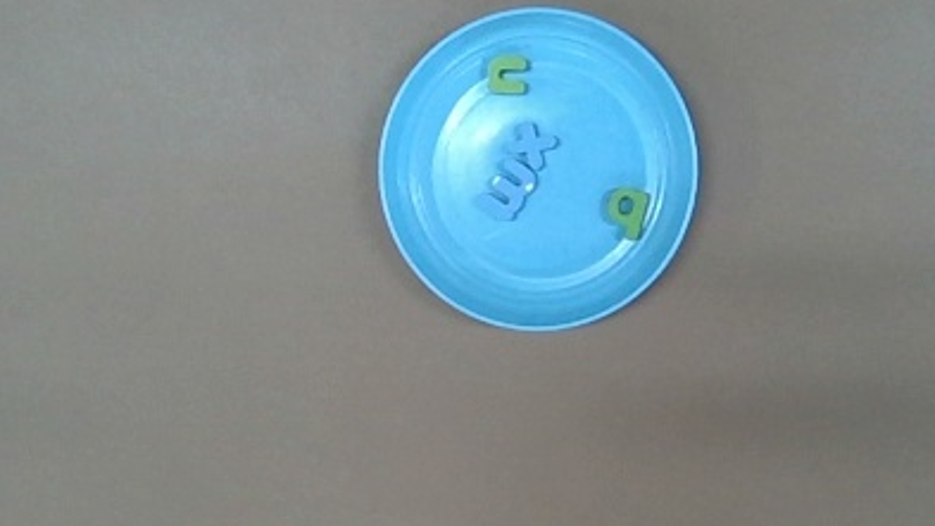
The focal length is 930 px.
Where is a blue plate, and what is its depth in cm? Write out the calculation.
Position in the image: (538, 136)
Edges: (538, 8), (538, 329)
Apparent size = 329 - 8 = 321 px
Real size ≈ 19.8 cm
Depth = focal length * real size / apparent size = 930 * 19.8 / 321 = 57.4 cm
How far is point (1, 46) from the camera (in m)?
0.596
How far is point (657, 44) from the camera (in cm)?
58.2
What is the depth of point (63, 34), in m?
0.594
